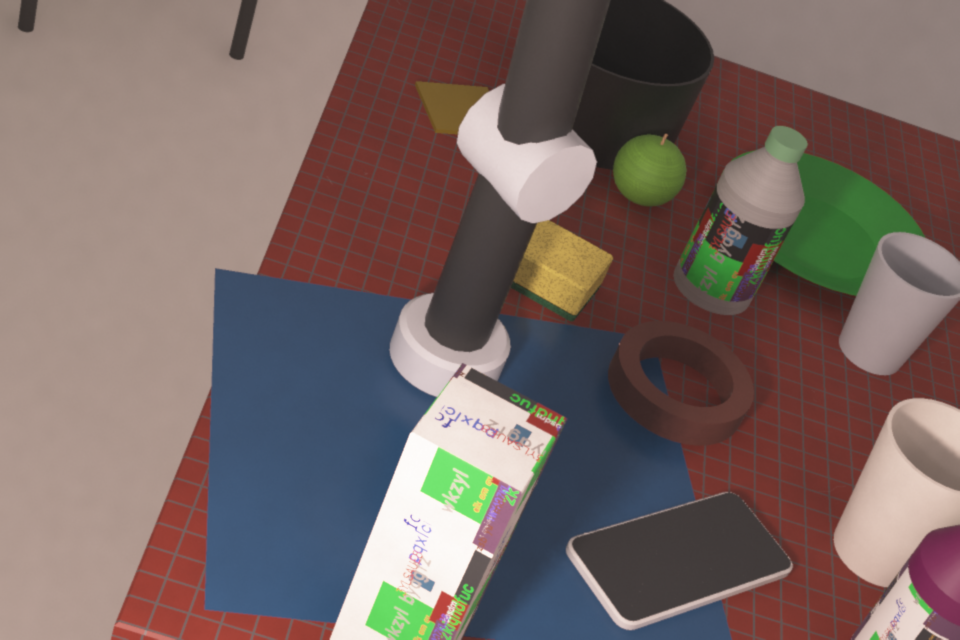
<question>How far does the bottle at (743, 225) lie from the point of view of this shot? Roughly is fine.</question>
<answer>The z-distance from the camera to the bottle at (743, 225) is 127 centimeters.</answer>
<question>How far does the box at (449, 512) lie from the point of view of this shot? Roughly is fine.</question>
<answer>The z-distance from the camera to the box at (449, 512) is 85 centimeters.</answer>
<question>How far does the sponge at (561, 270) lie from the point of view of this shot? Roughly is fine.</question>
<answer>The z-distance from the camera to the sponge at (561, 270) is 125 centimeters.</answer>
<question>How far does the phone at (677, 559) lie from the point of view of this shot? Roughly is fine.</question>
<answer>The z-distance from the camera to the phone at (677, 559) is 109 centimeters.</answer>
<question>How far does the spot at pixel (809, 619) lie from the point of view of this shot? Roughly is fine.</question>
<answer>The z-distance from the camera to the spot at pixel (809, 619) is 110 centimeters.</answer>
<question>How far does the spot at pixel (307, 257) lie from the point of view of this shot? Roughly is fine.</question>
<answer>The z-distance from the camera to the spot at pixel (307, 257) is 123 centimeters.</answer>
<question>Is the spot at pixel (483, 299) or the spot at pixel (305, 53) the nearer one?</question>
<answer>The nearer to the camera, of the spot at pixel (483, 299) and the spot at pixel (305, 53), is the spot at pixel (483, 299).</answer>
